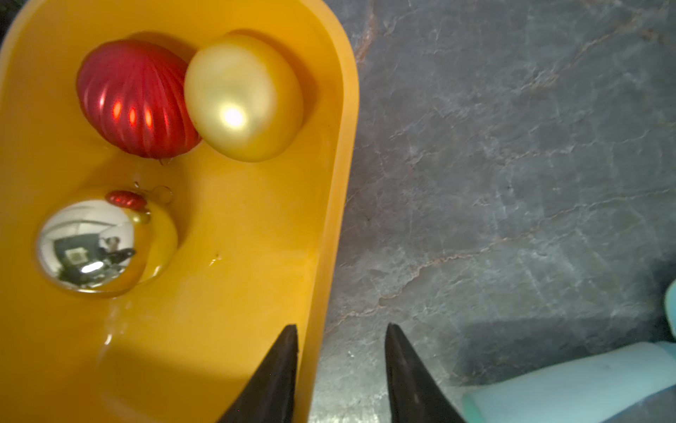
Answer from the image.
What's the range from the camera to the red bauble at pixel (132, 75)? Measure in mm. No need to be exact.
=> The image puts the red bauble at pixel (132, 75) at a depth of 108 mm.
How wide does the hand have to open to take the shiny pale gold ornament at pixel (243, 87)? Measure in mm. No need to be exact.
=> For the shiny pale gold ornament at pixel (243, 87), the width is 51 mm.
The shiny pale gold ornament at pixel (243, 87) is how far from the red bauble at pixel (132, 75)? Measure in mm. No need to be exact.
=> The red bauble at pixel (132, 75) and the shiny pale gold ornament at pixel (243, 87) are 55 mm apart.
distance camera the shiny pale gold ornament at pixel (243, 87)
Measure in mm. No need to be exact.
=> Along the camera's viewing axis, the shiny pale gold ornament at pixel (243, 87) is 100 mm out.
